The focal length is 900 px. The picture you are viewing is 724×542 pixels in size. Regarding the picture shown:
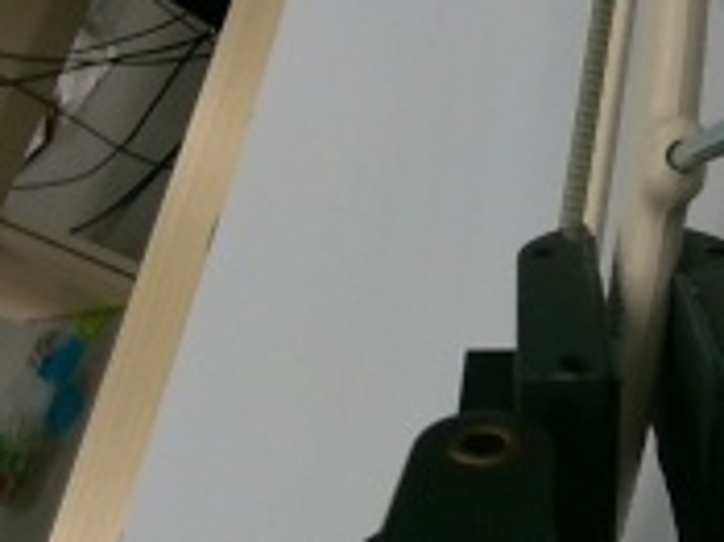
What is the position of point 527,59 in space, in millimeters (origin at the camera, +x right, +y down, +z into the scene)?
(61, -78, 325)

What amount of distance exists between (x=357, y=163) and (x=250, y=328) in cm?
8.1

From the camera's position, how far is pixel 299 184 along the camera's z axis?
1.314 feet

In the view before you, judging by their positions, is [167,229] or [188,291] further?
[167,229]

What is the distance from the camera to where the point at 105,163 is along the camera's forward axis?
7.233 ft

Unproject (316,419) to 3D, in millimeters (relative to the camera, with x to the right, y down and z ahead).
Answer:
(-14, 53, 333)

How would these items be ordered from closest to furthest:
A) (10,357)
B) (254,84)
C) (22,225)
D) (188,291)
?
(188,291), (254,84), (22,225), (10,357)

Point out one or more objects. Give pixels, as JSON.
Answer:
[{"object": "cream bar", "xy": [664, 55]}]

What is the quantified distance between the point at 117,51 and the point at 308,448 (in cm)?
186.9

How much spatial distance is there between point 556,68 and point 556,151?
35 mm

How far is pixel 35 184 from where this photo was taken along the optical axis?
2403mm

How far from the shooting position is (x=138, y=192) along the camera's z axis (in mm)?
2051

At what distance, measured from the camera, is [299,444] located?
13.16 inches

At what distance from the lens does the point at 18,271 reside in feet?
5.921

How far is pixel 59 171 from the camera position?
234.7cm

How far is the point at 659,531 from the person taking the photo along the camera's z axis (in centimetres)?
21.9

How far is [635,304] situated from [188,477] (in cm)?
30.8

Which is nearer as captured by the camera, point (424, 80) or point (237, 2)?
point (424, 80)
